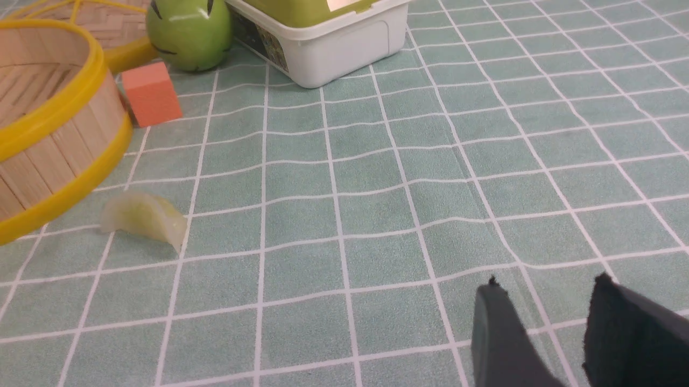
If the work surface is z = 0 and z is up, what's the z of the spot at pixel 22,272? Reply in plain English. It's 0.0cm up.
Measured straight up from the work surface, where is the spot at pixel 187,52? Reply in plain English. It's 2.9cm up.
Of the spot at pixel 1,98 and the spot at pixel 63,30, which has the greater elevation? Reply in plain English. It's the spot at pixel 63,30.
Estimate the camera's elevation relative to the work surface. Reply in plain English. The camera is at 22.3cm.
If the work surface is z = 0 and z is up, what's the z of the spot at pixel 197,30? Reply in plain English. It's 4.6cm up.
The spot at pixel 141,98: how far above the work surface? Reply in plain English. It's 2.6cm up.
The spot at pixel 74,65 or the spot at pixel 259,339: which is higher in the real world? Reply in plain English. It's the spot at pixel 74,65.
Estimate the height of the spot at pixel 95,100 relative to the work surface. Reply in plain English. It's 4.9cm up.
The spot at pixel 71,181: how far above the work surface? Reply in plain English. Its height is 1.5cm.
